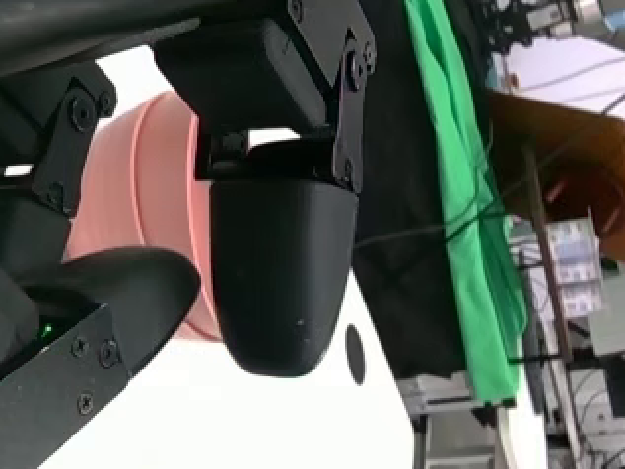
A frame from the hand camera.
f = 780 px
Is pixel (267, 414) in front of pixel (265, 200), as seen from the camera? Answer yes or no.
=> no
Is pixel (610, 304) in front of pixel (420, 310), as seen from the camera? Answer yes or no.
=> no
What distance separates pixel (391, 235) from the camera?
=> 105.7 centimetres
